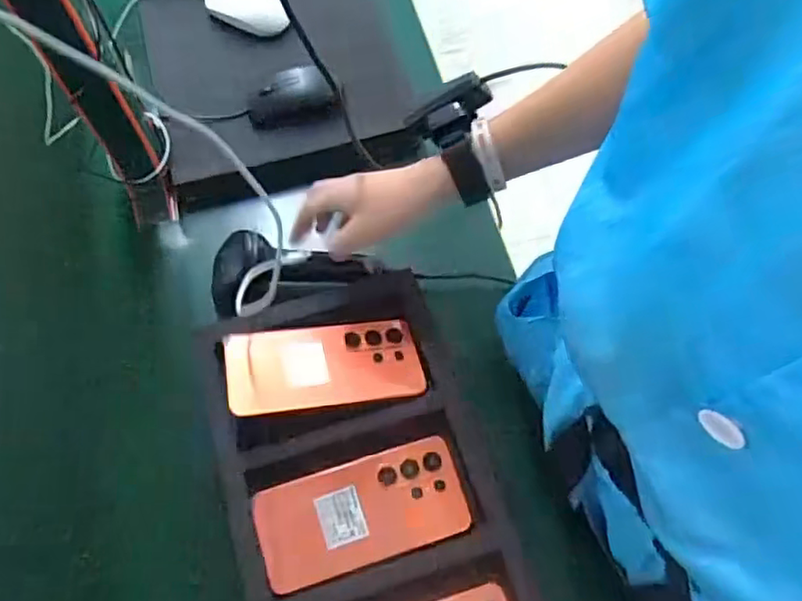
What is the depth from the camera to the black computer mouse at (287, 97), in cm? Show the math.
Edges: (247, 109), (338, 91)
Actual size parallel to the image plane ≈ 10.5 cm
Size in pixels = √((338 − 247)² + (109 − 91)²) = 93 px
Focal length ≈ 620 px
Distance = focal length × actual size ÷ size in pixels = 620 × 10.5 ÷ 93 = 70.0 cm
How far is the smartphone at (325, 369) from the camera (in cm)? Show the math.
Edges: (225, 378), (421, 361)
Actual size parallel to the image plane ≈ 17.5 cm
Size in pixels = √((421 − 225)² + (378 − 361)²) = 197 px
Distance = focal length × actual size ÷ size in pixels = 620 × 17.5 ÷ 197 = 55.1 cm
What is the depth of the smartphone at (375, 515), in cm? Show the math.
Edges: (259, 549), (461, 481)
Actual size parallel to the image plane ≈ 17.5 cm
Size in pixels = √((461 − 259)² + (549 − 481)²) = 213 px
Distance = focal length × actual size ÷ size in pixels = 620 × 17.5 ÷ 213 = 50.9 cm
